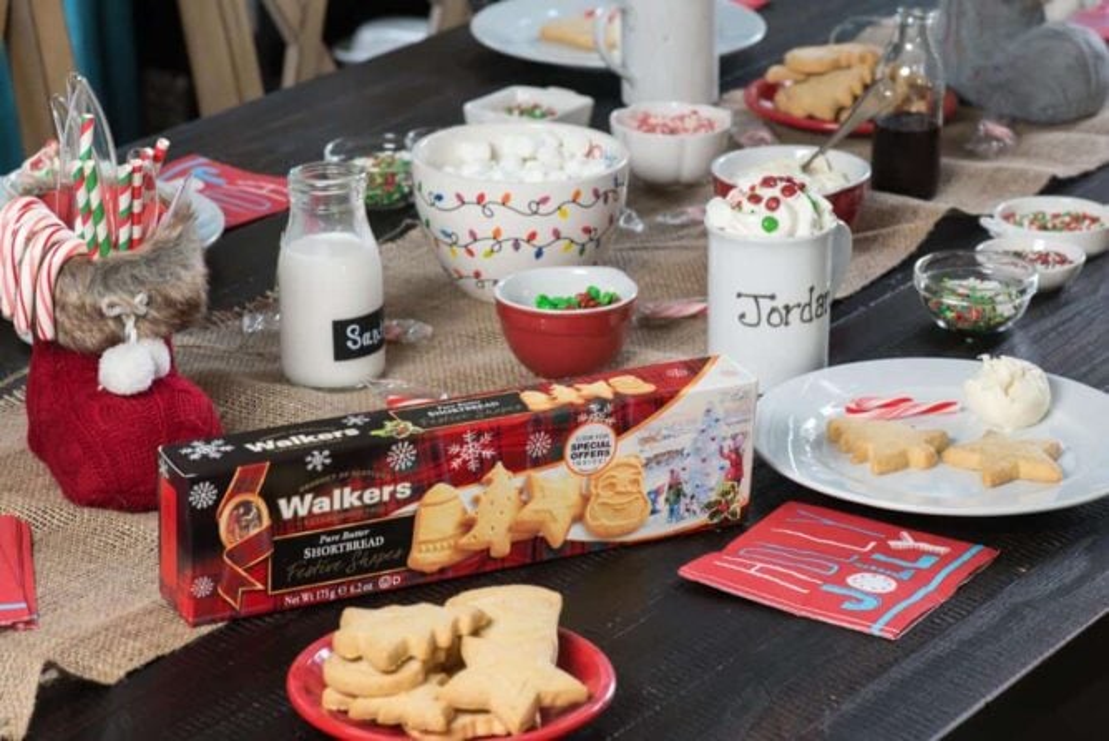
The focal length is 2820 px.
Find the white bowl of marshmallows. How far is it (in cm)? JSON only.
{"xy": [517, 198], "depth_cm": 161.5}
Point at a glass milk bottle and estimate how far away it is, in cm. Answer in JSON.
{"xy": [329, 281], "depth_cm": 148.5}
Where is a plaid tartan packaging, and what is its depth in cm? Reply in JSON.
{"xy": [459, 457], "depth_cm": 128.9}
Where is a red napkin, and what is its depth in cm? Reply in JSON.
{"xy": [842, 569], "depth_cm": 131.6}
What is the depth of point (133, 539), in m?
1.36
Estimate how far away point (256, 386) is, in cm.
151.6
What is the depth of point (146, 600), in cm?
130.0
